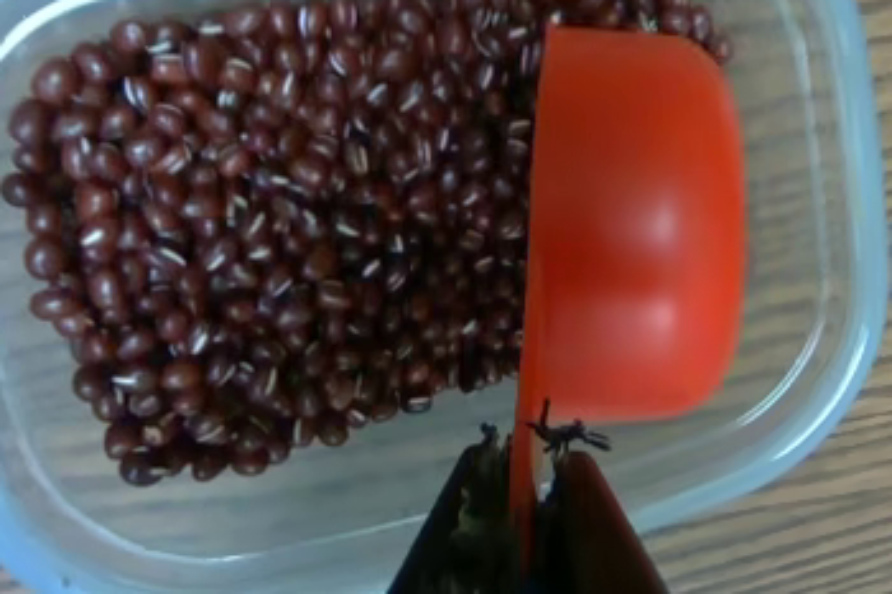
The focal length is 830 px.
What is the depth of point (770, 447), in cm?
15.0
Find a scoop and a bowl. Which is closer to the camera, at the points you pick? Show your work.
Scoop: at (638, 240), depth ~ 10.6 cm
Bowl: at (235, 551), depth ~ 20.5 cm
Compare the depths: 10.6 < 20.5
Answer: scoop
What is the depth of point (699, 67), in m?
0.119
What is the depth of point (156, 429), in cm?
14.7
